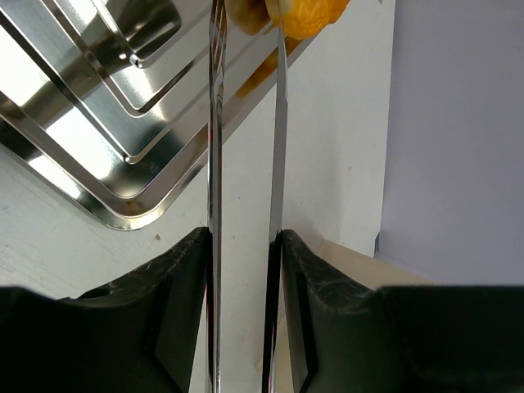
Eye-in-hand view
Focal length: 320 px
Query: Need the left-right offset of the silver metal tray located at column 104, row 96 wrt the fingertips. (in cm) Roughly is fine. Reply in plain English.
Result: 9 cm left.
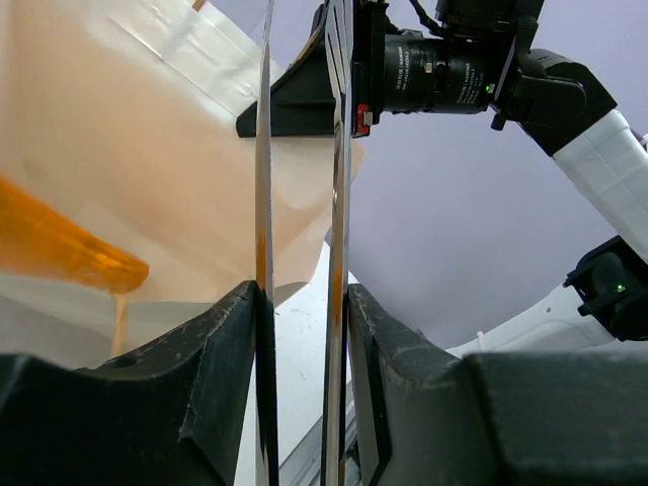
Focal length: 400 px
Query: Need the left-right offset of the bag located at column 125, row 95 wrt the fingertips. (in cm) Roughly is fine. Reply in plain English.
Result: 13 cm left.
